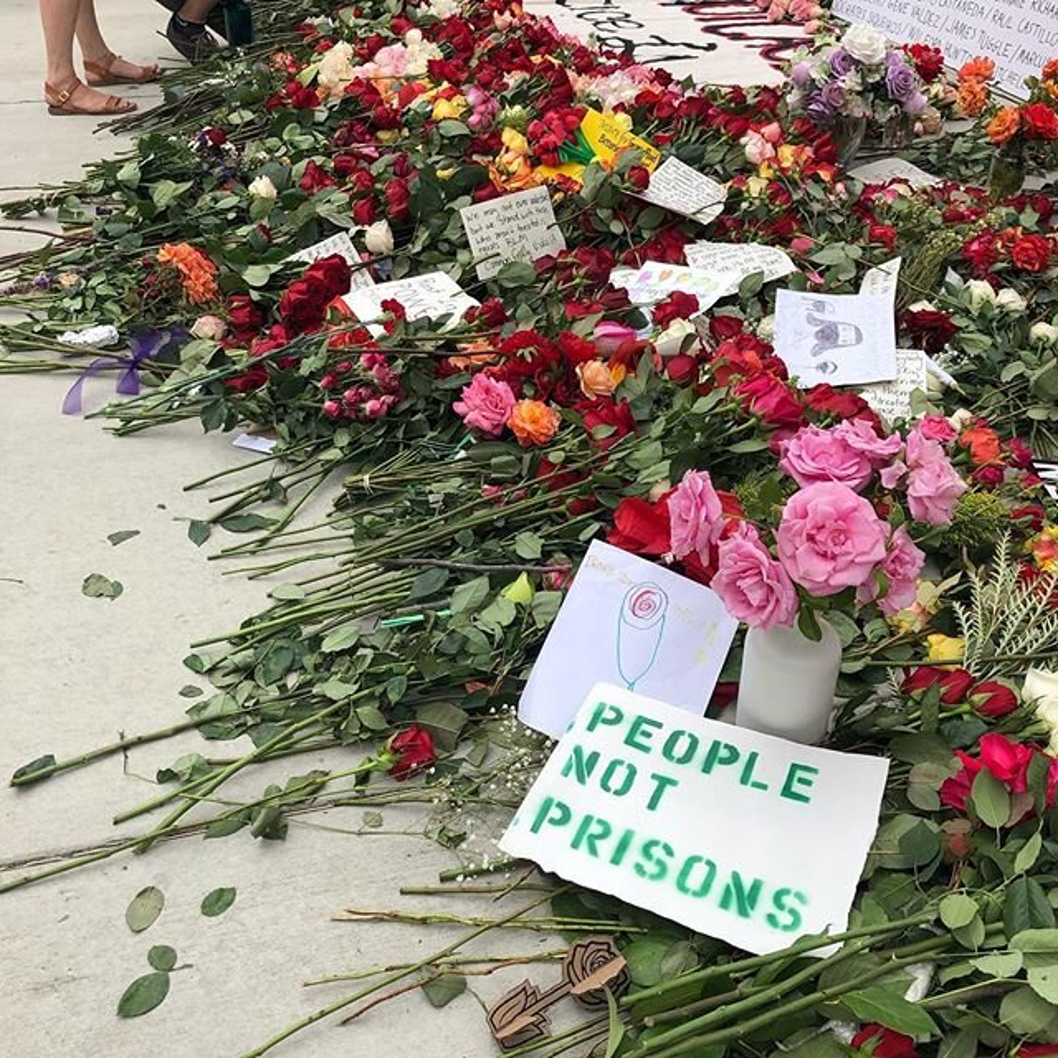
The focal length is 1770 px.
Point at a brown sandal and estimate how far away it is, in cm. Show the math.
Location: (71, 108)
Edges: (45, 98), (138, 108)
Size in the image = √((138 − 45)² + (108 − 98)²) = 94 px
Physical size ≈ 19.7 cm
Depth = focal length × physical size / size in the image = 1770 × 19.7 / 94 = 370.9 cm
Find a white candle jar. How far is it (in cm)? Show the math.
Location: (789, 683)
Edges: (777, 736), (799, 630)
Size in the image = √((799 − 777)² + (736 − 630)²) = 108 px
Physical size ≈ 10.7 cm
Depth = focal length × physical size / size in the image = 1770 × 10.7 / 108 = 175.4 cm
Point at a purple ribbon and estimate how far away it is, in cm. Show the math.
Location: (129, 364)
Edges: (63, 405), (182, 328)
Size in the image = √((182 − 63)² + (405 − 328)²) = 142 px
Physical size ≈ 21.2 cm
Depth = focal length × physical size / size in the image = 1770 × 21.2 / 142 = 264.3 cm
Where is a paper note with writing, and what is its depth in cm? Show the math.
Location: (701, 820)
Edges: (533, 784), (867, 853)
Size in the image = √((867 − 533)² + (853 − 784)²) = 341 px
Physical size ≈ 33.4 cm
Depth = focal length × physical size / size in the image = 1770 × 33.4 / 341 = 173.4 cm
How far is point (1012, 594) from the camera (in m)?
1.91
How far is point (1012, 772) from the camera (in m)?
1.65
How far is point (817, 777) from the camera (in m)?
1.76
